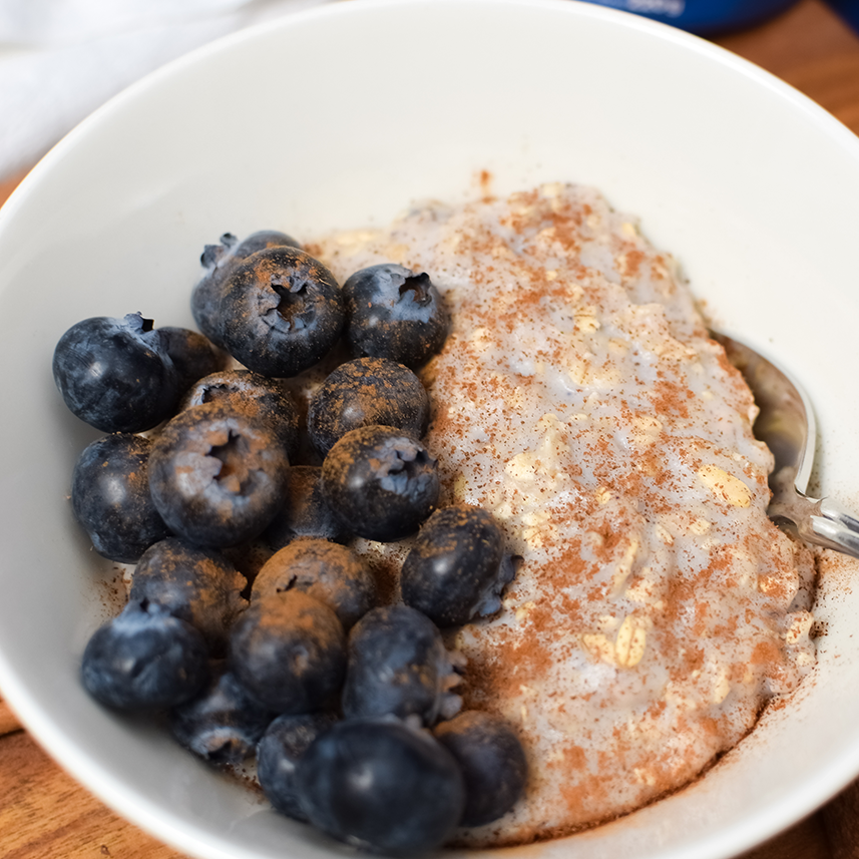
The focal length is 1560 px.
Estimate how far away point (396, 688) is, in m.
0.187
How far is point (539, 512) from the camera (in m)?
0.214
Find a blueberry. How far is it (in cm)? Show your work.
Location: (382, 788)
Edges: (300, 765), (462, 811)
Span in the image = √((462 − 300)² + (811 − 765)²) = 168 px
Actual span ≈ 1.9 cm
Depth = focal length × actual span ÷ span in the image = 1560 × 1.9 ÷ 168 = 17.6 cm
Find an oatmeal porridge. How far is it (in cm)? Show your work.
Location: (599, 503)
Edges: (522, 194), (677, 787)
Span in the image = √((677 − 522)² + (787 − 194)²) = 613 px
Actual span ≈ 8.5 cm
Depth = focal length × actual span ÷ span in the image = 1560 × 8.5 ÷ 613 = 21.6 cm
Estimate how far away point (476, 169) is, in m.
0.265
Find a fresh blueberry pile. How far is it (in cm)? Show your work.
Location: (284, 539)
Edges: (202, 255), (395, 852)
Span in the image = √((395 − 202)² + (852 − 255)²) = 627 px
Actual span ≈ 8.1 cm
Depth = focal length × actual span ÷ span in the image = 1560 × 8.1 ÷ 627 = 20.2 cm
